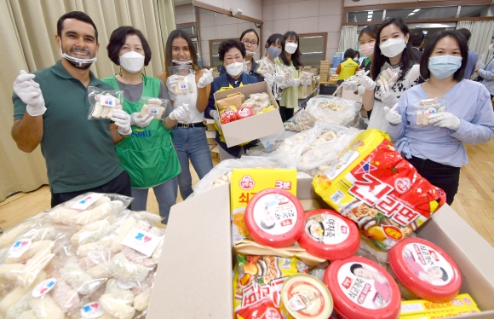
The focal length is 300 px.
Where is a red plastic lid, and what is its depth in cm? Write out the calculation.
Location: (425, 269)
Edges: (393, 246), (457, 292)
Size in pixels = √((457 - 393)² + (292 - 246)²) = 79 px
Physical size ≈ 14.2 cm
Distance = focal length · physical size / size in pixels = 300 · 14.2 / 79 = 53.9 cm
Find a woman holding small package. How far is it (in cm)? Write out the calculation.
Location: (146, 129)
Edges: (125, 26), (163, 223)
Size in pixels = √((163 - 125)² + (223 - 26)²) = 201 px
Physical size ≈ 78.2 cm
Distance = focal length · physical size / size in pixels = 300 · 78.2 / 201 = 116.7 cm
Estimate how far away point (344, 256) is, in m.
0.569
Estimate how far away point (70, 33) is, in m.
0.903
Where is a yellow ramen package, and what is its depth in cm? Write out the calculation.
Location: (377, 190)
Edges: (336, 159), (423, 223)
Size in pixels = √((423 - 336)² + (223 - 159)²) = 108 px
Physical size ≈ 22.3 cm
Distance = focal length · physical size / size in pixels = 300 · 22.3 / 108 = 61.9 cm
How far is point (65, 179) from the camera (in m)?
0.926
